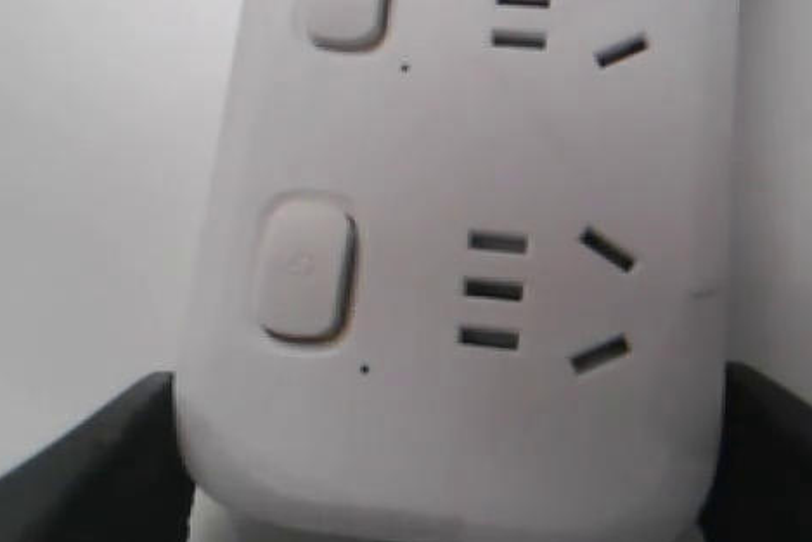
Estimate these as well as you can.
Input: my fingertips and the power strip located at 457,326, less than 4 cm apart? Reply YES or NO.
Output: YES
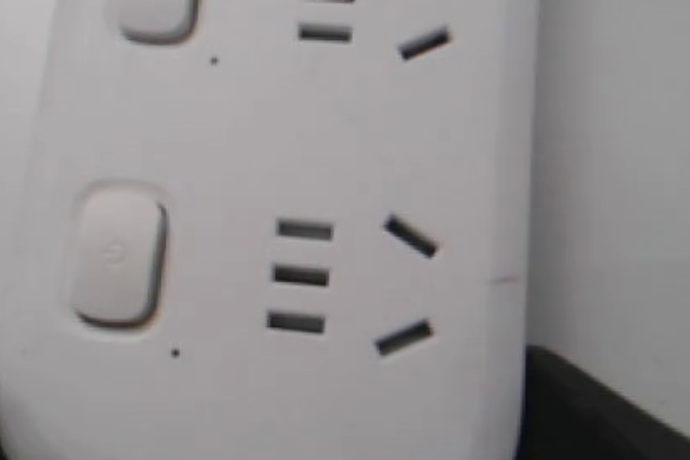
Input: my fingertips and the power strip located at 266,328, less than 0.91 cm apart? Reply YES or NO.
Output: NO
